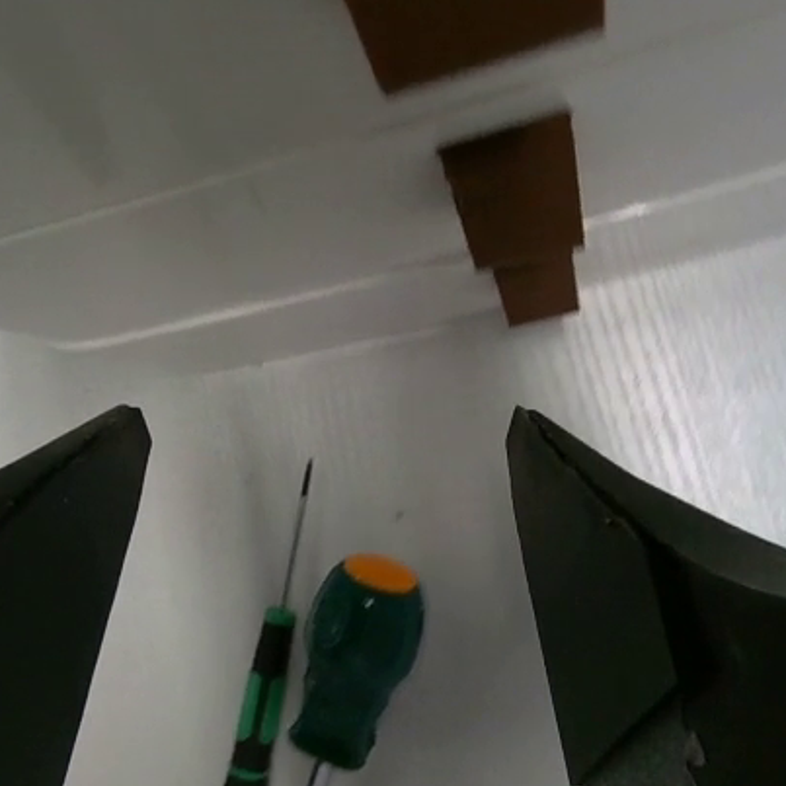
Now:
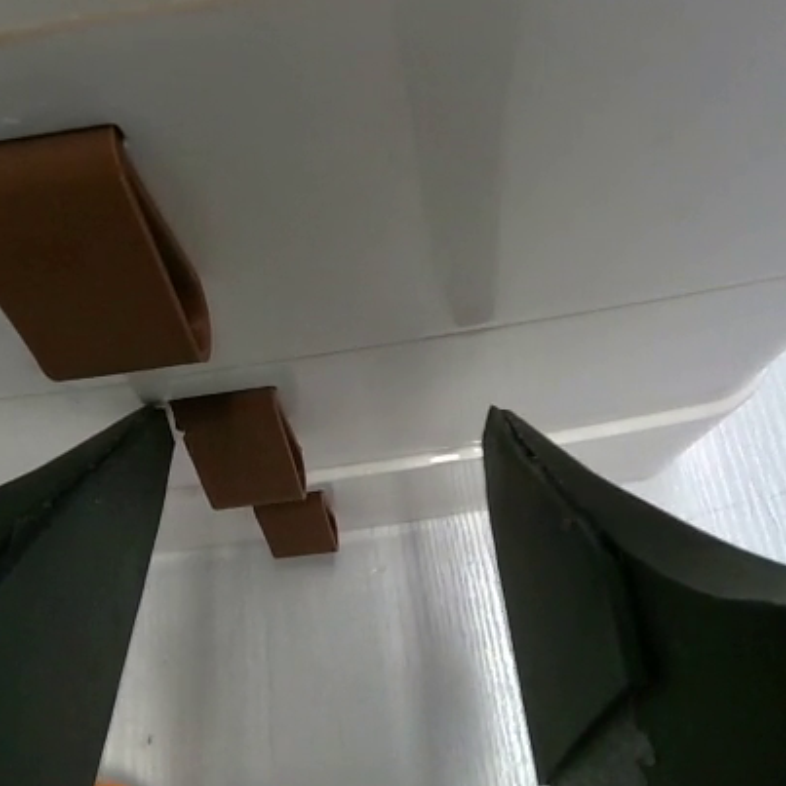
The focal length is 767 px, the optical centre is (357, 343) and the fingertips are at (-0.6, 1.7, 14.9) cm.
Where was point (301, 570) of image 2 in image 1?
[533, 337]
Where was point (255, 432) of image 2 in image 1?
[539, 178]
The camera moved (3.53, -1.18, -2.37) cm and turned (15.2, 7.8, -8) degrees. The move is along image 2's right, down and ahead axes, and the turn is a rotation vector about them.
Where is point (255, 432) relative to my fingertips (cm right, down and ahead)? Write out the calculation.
Same point in image 1: (539, 178)
Lens distortion: small
Without the rotation = (539, 178) rotated by (-15.2, -7.8, 8) degrees = (435, 404)
Disparity in x = 435 - 255 = 180 px
Pixels from centre = 435 - 357 = 78 px
Depth = (focal length × move right - pixels from centre × move ahead) / disparity = (767 × 3.53 - 78 × (-2.37)) / 180 = (2707.51 - (-184.86)) / 180 = 2892.37 / 180 = 16.1 cm
Right of the camera = (x - centre x) × depth / focal length = (255 - 357) × 16.1 / 767 = -2.1 cm
Down from the camera = (y - centre y) × depth / focal length = (432 - 343) × 16.1 / 767 = 1.9 cm
From the fingertips = (right, down, depth) - fingertips = (-2.1, 1.9, 16.1) - (-0.6, 1.7, 14.9) = (-1.5, 0.2, 1.2) cm
If I closed now, would that point be between the fingertips? maybe
